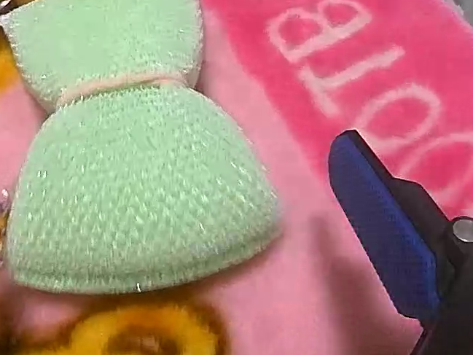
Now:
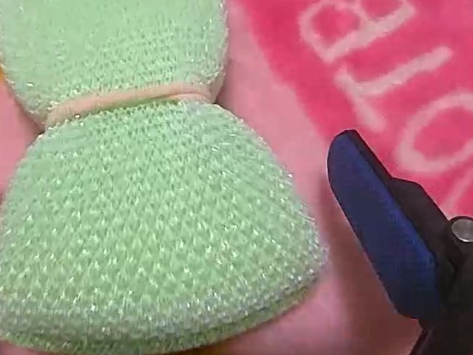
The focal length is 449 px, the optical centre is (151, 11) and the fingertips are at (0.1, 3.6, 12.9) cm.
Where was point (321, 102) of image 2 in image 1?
[285, 93]
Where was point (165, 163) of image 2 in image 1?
[148, 130]
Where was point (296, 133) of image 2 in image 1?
[261, 115]
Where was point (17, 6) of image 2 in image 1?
[31, 18]
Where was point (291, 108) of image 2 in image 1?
[258, 96]
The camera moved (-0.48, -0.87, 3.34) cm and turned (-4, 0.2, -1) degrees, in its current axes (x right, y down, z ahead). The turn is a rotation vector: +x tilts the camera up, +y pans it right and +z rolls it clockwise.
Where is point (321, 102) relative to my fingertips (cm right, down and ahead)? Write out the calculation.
Same point in image 1: (285, 93)
Lens distortion: too large to triangulate
Depth by eye ~ 14.1 cm
Right of the camera ~ 5.7 cm
Down from the camera ~ 3.1 cm
Offset = (right, down, depth) - fingertips = (5.7, 3.1, 14.1) - (0.1, 3.6, 12.9) = (5.6, -0.5, 1.2) cm
Would closing now pinch that exact spot? no
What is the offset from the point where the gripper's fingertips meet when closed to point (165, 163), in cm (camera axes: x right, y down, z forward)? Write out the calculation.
Same point in image 1: (148, 130)
Lens distortion: small
With the camera's turn undone = (148, 130) rotated by (4, -0.2, 1) degrees = (145, 97)
Parallax in y = 97 - 163 = -66 px
Pixels from centre = 97 - 11 = 86 px
Depth = (focal length * move down - pixels from centre * move ahead) / parallax = (449 * (-0.87) - 86 * 3.34) / (-66) = (-390.63 - 287.24) / (-66) = -677.87 / (-66) = 10.3 cm
Right of the camera = (x - centre x) * depth / focal length = (165 - 151) * 10.3 / 449 = 0.3 cm
Down from the camera = (y - centre y) * depth / focal length = (163 - 11) * 10.3 / 449 = 3.5 cm
Offset = (right, down, depth) - fingertips = (0.3, 3.5, 10.3) - (0.1, 3.6, 12.9) = (0.2, -0.1, -2.6) cm
Would closing now pinch that exact spot? maybe
